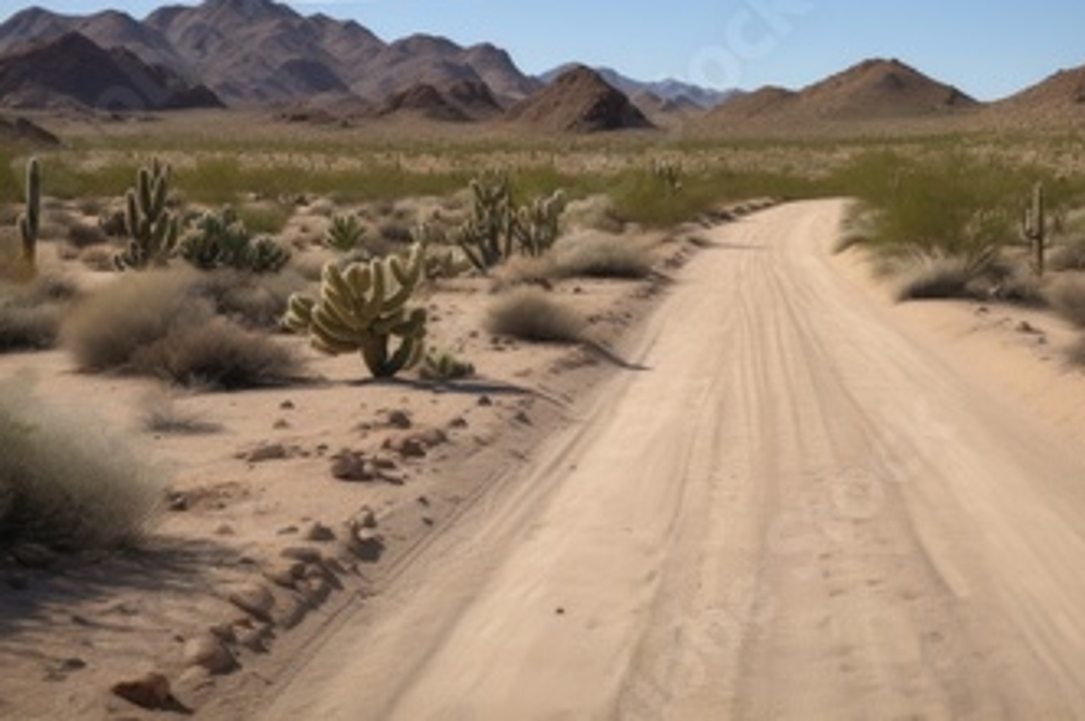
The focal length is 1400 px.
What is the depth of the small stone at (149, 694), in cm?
587.1
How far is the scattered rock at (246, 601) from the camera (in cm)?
720.3
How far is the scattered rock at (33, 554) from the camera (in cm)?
727.0
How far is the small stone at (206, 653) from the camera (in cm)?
641.8
